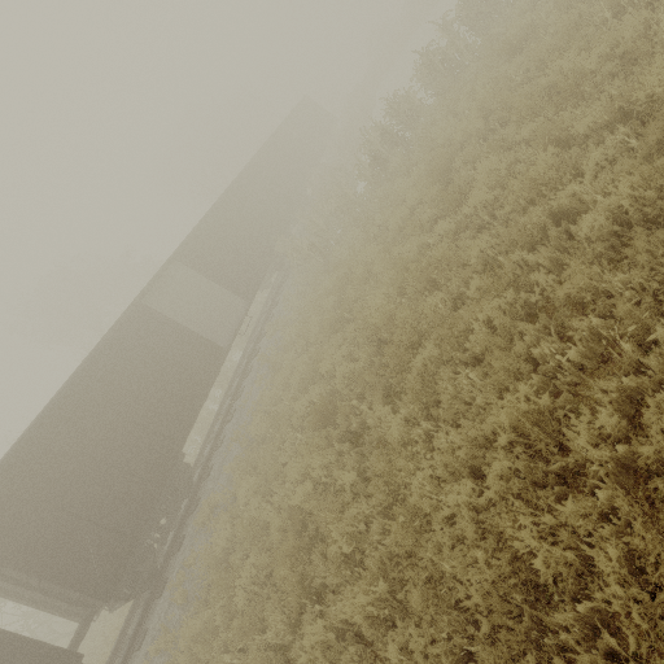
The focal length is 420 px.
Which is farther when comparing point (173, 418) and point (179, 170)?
point (179, 170)

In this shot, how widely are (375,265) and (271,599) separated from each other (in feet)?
22.3

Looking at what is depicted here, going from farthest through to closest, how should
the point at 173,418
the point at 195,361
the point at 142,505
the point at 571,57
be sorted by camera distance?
1. the point at 195,361
2. the point at 173,418
3. the point at 142,505
4. the point at 571,57

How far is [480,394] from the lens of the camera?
4967 mm

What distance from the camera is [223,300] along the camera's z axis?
831 inches

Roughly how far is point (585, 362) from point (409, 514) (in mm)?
2437

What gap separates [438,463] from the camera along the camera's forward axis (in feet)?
15.4

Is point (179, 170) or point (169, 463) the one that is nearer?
point (169, 463)

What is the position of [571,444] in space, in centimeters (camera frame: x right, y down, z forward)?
(200, 92, 357)

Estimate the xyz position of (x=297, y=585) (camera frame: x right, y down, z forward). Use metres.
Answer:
(-0.48, 3.48, 5.95)

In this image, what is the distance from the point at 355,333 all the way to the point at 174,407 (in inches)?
271

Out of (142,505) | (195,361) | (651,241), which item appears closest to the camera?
(651,241)

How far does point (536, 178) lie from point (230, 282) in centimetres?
1337

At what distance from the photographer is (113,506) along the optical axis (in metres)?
10.6

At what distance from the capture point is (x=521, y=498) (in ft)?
13.0

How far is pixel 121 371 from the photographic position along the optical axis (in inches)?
494

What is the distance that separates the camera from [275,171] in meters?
24.8

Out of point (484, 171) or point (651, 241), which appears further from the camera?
point (484, 171)

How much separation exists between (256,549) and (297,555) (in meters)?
2.26

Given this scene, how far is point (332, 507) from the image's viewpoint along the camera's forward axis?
620 centimetres
